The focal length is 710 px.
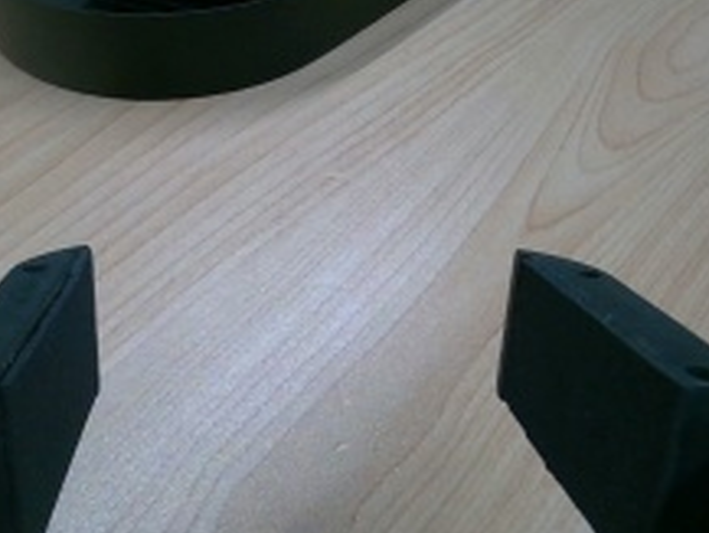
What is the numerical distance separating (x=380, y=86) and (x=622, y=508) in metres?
0.180

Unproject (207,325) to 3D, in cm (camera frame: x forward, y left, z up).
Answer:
(17.1, 3.6, -1.4)

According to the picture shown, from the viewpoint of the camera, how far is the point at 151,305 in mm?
173

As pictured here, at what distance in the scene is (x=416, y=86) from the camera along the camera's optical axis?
0.793ft

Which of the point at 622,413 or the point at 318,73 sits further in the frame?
the point at 318,73

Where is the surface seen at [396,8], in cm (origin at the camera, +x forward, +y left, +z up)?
(27.3, -1.5, 9.7)

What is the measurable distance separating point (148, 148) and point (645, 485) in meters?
0.172

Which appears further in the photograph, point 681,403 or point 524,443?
point 524,443

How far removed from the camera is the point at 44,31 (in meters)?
0.211

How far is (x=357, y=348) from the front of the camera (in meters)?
0.172

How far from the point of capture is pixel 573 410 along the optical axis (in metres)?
0.091

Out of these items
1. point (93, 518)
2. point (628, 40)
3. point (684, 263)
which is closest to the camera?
point (93, 518)

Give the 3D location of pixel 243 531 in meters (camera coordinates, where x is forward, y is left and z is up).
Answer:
(0.139, 0.022, -0.053)

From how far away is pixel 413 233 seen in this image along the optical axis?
7.79 inches

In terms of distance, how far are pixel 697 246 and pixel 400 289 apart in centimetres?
8.1

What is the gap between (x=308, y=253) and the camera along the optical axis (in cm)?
19.0

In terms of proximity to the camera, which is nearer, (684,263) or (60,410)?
(60,410)

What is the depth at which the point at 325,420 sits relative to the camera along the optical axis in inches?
6.22

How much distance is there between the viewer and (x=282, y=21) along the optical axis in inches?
8.88

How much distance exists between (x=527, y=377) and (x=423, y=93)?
15.5cm

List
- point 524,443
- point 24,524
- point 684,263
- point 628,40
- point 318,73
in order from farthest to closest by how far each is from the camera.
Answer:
1. point 628,40
2. point 318,73
3. point 684,263
4. point 524,443
5. point 24,524

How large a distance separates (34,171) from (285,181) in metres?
0.076

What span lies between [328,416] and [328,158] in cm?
8.7
